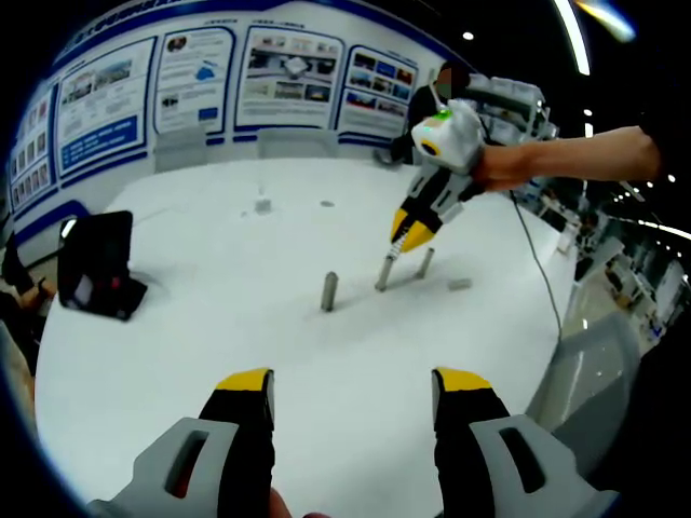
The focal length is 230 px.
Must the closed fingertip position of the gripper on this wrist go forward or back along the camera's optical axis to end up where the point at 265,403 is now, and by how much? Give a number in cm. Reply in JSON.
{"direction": "back", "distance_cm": 4.5}

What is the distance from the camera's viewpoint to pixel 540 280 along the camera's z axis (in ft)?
1.56

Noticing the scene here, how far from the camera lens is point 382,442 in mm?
166

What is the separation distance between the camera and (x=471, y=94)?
6.257 ft

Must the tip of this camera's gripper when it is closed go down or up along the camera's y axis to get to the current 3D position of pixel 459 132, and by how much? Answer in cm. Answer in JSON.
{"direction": "up", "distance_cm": 20.1}

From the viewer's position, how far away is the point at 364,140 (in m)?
2.32

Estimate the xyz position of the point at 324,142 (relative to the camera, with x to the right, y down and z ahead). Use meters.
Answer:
(-0.128, -0.628, 1.066)

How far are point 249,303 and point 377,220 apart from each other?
368mm

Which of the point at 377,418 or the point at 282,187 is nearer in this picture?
the point at 377,418

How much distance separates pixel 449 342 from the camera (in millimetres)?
278

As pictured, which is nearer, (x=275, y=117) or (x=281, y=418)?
(x=281, y=418)

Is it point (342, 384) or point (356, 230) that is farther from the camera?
point (356, 230)

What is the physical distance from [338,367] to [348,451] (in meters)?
0.10

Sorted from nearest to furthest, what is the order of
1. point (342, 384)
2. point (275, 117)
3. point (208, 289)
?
point (342, 384) → point (208, 289) → point (275, 117)

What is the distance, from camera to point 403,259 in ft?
1.39

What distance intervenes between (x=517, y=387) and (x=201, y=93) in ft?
7.78

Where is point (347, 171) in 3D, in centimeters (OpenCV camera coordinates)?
(-0.9, -39.5, 91.5)

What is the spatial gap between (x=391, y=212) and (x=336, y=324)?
41.9 centimetres

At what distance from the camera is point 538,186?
2598 millimetres

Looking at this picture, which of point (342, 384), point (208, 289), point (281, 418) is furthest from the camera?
point (208, 289)

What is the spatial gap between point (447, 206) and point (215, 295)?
323 millimetres

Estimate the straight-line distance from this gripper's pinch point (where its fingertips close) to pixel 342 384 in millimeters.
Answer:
120

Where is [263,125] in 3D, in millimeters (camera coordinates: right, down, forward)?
(-774, -1259, 1706)

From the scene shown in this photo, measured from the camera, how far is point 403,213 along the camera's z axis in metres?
0.30

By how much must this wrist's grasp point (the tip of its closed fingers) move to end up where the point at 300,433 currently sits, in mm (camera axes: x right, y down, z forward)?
(-48, 96, 49)

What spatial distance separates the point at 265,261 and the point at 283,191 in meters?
0.33

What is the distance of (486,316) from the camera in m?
0.33
